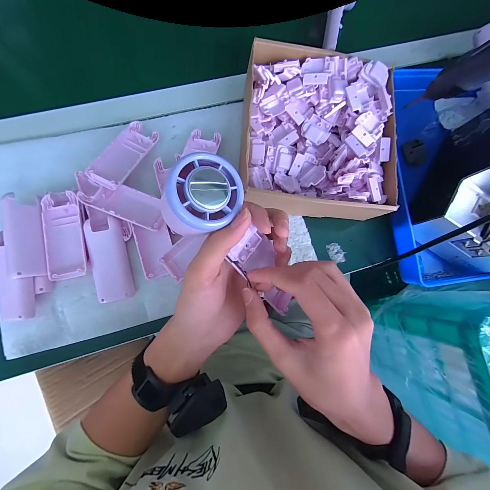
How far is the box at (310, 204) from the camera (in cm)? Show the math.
Opposite edges: (315, 47), (315, 217)
Physical size ≈ 23.3 cm
Apparent size = 217 − 47 = 170 px
Focal length ≈ 250 px
Depth = focal length × physical size / apparent size = 250 × 23.3 / 170 = 34.3 cm
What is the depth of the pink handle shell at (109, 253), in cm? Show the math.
Opposite edges: (90, 214), (109, 302)
Physical size ≈ 11.1 cm
Apparent size = √((109 − 90)² + (302 − 214)²) = 90 px
Depth = focal length × physical size / apparent size = 250 × 11.1 / 90 = 30.8 cm
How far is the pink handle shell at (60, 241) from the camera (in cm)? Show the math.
Opposite edges: (59, 192), (69, 279)
Physical size ≈ 10.7 cm
Apparent size = √((69 − 59)² + (279 − 192)²) = 88 px
Depth = focal length × physical size / apparent size = 250 × 10.7 / 88 = 30.4 cm
